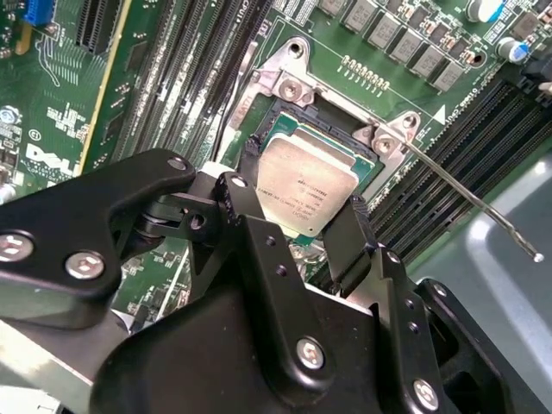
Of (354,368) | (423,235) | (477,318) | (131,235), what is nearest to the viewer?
(354,368)

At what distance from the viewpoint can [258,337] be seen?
0.067 metres

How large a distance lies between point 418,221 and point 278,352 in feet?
0.435

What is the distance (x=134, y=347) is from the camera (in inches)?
2.21

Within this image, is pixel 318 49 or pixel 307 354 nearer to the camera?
pixel 307 354

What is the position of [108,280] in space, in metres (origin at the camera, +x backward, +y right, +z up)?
(-0.061, -0.030, -0.014)

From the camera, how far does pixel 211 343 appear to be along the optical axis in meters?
0.062

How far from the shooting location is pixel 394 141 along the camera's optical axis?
5.59 inches

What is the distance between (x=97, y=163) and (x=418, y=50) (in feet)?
0.430

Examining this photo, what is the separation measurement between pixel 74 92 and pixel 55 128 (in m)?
0.021

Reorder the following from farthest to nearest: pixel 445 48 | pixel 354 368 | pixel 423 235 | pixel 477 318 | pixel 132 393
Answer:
1. pixel 423 235
2. pixel 477 318
3. pixel 445 48
4. pixel 354 368
5. pixel 132 393

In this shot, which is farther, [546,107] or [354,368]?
[546,107]

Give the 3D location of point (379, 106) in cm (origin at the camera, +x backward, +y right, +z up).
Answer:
(-13.9, 4.3, 4.0)

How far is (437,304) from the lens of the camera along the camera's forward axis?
10.6cm

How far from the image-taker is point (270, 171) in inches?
5.58

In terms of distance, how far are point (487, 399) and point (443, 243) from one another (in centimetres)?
10.6

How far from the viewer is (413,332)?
0.277 feet

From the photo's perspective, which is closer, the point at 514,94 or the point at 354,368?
the point at 354,368

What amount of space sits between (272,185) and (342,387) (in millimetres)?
91

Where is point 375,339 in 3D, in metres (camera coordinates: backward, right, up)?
(-0.085, 0.025, -0.034)

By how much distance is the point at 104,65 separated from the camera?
5.25 inches

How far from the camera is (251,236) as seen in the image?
0.085 meters

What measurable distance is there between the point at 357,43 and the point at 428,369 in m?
0.110
